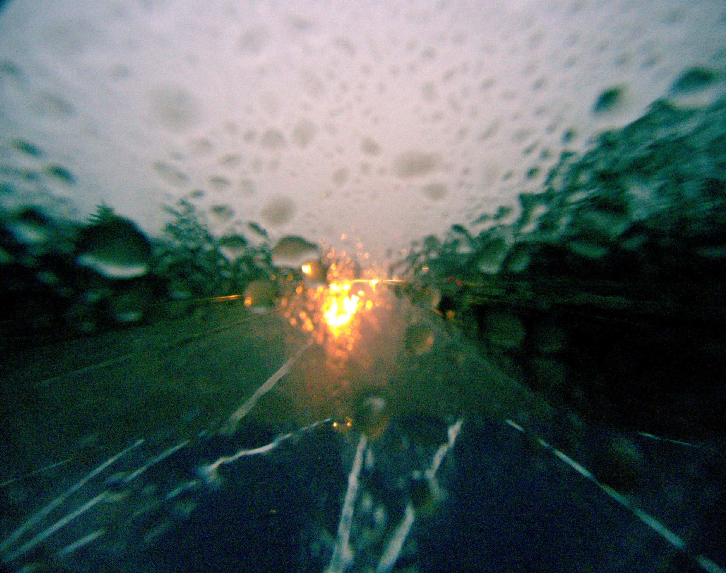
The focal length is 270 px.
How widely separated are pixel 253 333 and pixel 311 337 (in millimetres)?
2171

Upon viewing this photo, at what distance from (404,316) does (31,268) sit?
29.9 metres

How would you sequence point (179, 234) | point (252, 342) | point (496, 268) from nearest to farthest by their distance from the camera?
point (252, 342) < point (496, 268) < point (179, 234)

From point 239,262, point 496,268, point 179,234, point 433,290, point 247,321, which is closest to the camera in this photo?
point 247,321

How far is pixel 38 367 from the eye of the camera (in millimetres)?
6217

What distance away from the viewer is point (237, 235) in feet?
196

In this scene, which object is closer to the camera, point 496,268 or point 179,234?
point 496,268

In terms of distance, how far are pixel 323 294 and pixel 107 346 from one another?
25.1 metres

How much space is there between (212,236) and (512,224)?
6836 centimetres

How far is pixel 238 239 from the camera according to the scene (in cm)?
6004

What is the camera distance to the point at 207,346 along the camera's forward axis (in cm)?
759

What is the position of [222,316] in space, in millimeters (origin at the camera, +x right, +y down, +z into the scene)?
(-7181, 1555, 14259)

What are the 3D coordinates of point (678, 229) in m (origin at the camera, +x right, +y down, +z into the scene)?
(32.71, -5.87, 27.28)

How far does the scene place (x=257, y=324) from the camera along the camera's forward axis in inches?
443

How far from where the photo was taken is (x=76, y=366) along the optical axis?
613cm

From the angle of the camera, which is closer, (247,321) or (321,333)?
(321,333)

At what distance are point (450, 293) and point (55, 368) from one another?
1429cm

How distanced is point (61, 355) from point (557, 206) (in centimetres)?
5051

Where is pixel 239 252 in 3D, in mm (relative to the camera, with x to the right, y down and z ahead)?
(-23110, -6371, 52034)

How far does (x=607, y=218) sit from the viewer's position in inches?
1291

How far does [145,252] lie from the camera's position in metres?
38.3

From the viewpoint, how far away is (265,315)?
1439cm
